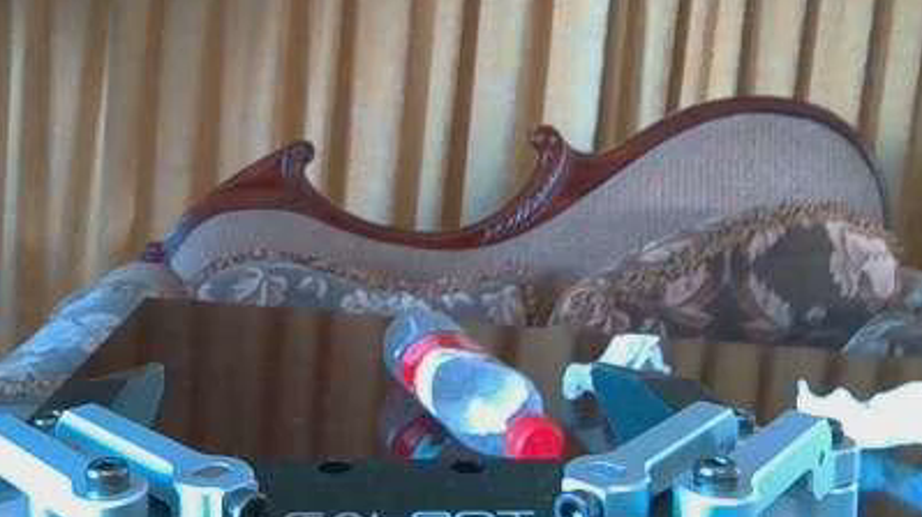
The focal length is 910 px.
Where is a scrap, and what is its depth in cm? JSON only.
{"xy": [909, 416], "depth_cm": 65.2}
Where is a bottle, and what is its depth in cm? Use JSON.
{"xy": [467, 391], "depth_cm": 59.9}
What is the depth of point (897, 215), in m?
2.628
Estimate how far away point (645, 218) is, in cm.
201.2
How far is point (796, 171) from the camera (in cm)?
201.5
